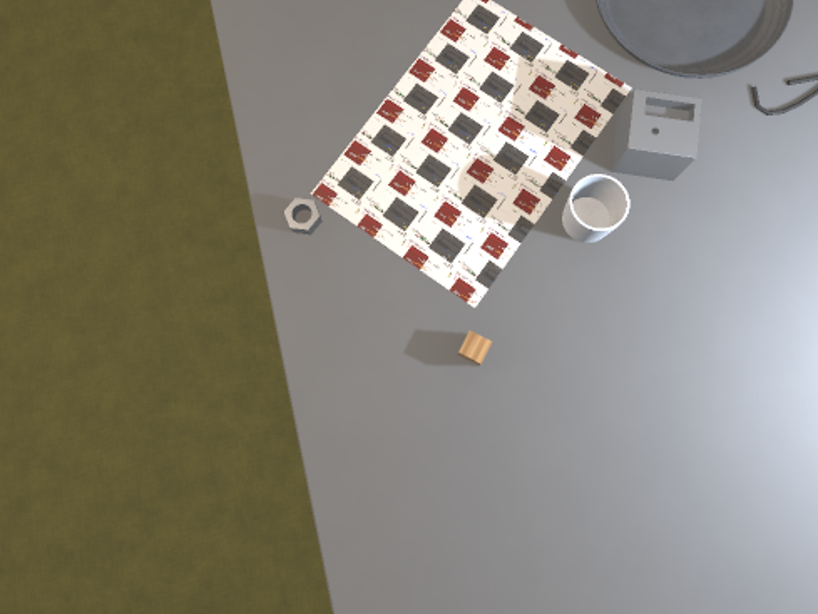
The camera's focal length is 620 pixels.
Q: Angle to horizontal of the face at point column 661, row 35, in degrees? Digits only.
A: 0
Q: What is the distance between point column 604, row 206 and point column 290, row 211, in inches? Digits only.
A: 13
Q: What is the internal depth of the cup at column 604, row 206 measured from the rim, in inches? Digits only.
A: 2
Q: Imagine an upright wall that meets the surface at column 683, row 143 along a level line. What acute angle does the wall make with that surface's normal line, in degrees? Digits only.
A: 0
